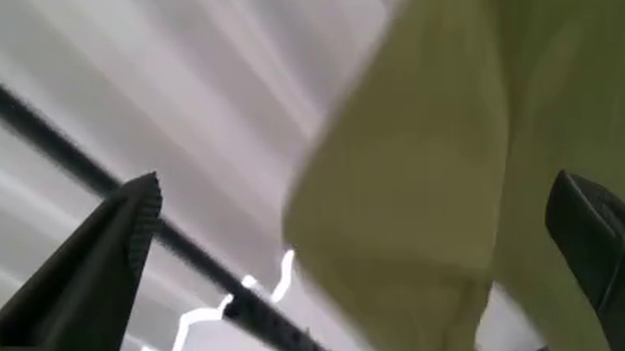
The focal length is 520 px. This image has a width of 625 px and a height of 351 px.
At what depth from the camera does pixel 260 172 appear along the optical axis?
1252 millimetres

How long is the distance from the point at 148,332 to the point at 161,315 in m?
0.061

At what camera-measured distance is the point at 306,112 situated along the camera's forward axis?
1.178 m

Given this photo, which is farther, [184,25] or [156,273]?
[156,273]

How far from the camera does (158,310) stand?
4.777 ft

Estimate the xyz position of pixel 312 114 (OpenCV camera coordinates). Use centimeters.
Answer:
(0.1, -14.0, 118.5)

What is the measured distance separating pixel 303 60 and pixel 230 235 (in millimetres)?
509

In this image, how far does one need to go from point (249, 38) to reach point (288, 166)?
348 millimetres

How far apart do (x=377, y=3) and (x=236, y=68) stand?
0.314 metres

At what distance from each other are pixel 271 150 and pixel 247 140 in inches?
2.63

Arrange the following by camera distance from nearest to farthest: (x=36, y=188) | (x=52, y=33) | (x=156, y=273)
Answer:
(x=52, y=33) → (x=36, y=188) → (x=156, y=273)

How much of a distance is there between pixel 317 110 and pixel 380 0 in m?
0.274

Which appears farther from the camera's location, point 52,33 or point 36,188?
point 36,188

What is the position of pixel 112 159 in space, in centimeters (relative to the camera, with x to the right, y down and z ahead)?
(-41.8, -3.3, 107.5)

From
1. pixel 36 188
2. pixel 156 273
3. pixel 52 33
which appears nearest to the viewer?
pixel 52 33

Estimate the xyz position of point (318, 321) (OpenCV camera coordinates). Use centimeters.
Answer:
(1.7, 38.8, 133.8)

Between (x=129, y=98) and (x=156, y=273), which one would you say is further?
(x=156, y=273)

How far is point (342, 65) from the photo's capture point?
1.128 metres

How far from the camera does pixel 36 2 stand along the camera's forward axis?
84.7cm

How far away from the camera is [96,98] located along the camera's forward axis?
0.989 m

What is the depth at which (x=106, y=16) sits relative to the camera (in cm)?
90.0

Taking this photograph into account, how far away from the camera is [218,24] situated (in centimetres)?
97.9

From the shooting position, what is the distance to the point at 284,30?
1030 millimetres
